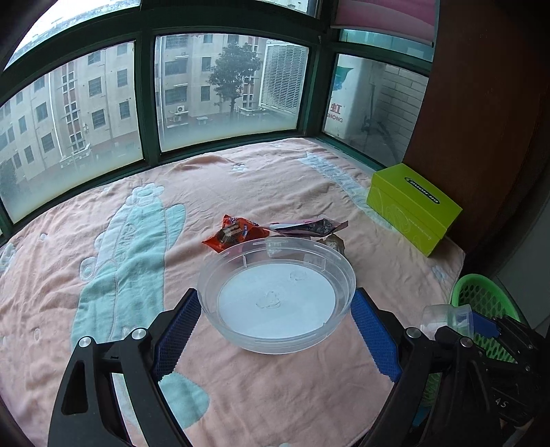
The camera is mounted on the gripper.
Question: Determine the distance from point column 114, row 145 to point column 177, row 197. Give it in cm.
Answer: 30.1 cm

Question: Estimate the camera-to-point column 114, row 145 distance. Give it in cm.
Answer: 44.2 cm

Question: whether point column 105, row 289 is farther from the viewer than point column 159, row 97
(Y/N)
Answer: N

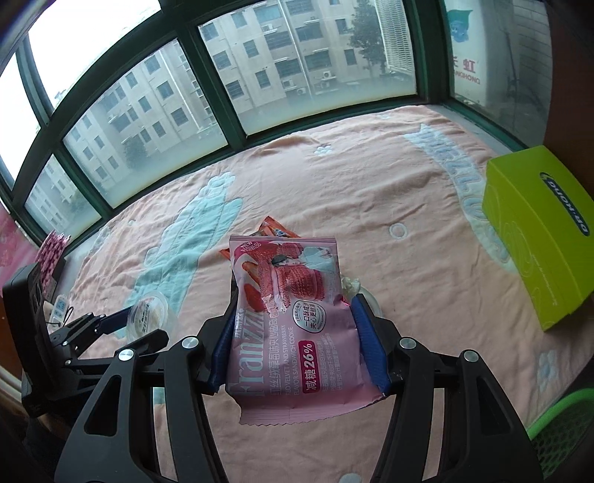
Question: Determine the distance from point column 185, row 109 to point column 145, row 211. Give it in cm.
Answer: 32.0 cm

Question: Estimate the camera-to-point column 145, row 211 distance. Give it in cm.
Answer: 56.5 cm

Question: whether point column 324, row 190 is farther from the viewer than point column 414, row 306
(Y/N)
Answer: Y

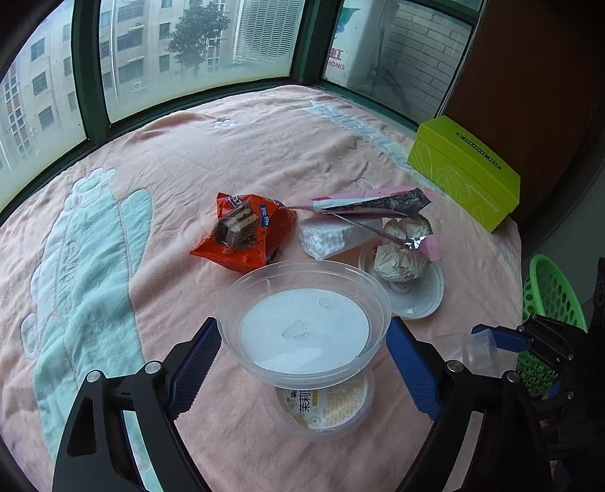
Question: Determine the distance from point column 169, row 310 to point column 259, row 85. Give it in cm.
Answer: 62.7 cm

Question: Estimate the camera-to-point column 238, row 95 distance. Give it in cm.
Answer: 45.6 cm

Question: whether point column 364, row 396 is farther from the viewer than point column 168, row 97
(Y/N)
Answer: N

